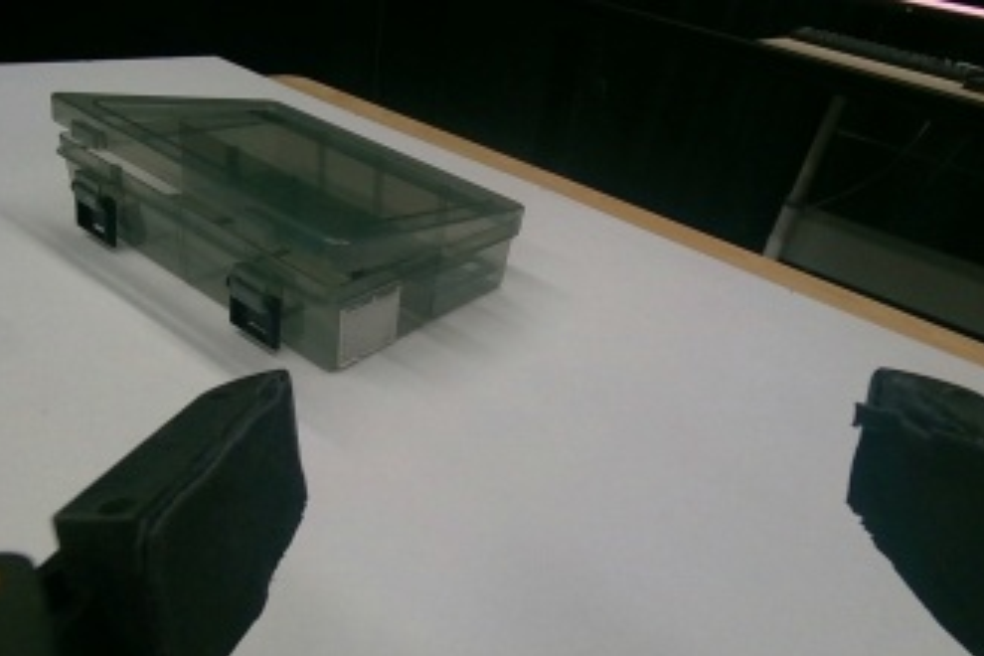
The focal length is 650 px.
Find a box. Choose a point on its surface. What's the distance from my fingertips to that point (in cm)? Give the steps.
Where the fingertips would meet: pixel (569, 395), depth: about 11.2 cm
Box: pixel (281, 210), depth: about 25.1 cm
Forward = object depth - fingertip depth = 25.1 - 11.2 = 13.9 cm
Right of the fingertips: about -10.0 cm
Down from the fingertips: about -6.4 cm
Straight-line distance = sqrt(forward^2 + right^2 + down^2) = sqrt(13.9^2 + (-10.0)^2 + (-6.4)^2) = 18.3 cm
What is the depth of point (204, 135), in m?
0.36
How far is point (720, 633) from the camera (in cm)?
20.2
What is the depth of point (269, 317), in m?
0.26
